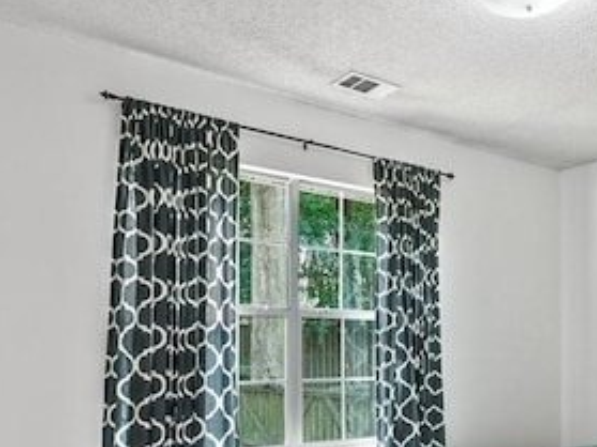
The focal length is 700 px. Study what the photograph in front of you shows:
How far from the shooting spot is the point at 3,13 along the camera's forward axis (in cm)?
308

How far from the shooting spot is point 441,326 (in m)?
4.14

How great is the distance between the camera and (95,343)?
3.15 meters

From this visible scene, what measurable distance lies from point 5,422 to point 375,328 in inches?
74.6

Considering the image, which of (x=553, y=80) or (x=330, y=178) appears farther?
(x=330, y=178)

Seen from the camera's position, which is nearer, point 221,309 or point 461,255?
point 221,309

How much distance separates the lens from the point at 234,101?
3.64 meters

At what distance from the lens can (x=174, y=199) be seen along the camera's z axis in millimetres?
3342

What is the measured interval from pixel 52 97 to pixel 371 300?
1.88 m

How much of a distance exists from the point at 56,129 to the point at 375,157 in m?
1.66

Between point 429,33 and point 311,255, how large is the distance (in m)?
1.43

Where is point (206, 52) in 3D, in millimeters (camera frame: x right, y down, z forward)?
(-379, -739, 3301)

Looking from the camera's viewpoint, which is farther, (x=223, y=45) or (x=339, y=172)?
(x=339, y=172)

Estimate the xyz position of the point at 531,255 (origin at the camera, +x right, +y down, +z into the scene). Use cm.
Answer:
(161, 21, 463)

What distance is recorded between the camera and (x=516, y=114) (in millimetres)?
3815

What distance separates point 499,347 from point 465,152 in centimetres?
128

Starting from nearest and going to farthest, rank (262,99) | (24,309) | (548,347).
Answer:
(24,309), (262,99), (548,347)

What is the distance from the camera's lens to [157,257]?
3.25 m

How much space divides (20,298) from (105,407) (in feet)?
1.85

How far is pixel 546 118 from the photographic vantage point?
3848 mm

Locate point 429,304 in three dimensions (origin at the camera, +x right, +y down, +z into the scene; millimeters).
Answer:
(771, 477, 4020)

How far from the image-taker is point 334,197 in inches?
158

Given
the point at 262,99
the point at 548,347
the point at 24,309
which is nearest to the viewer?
the point at 24,309
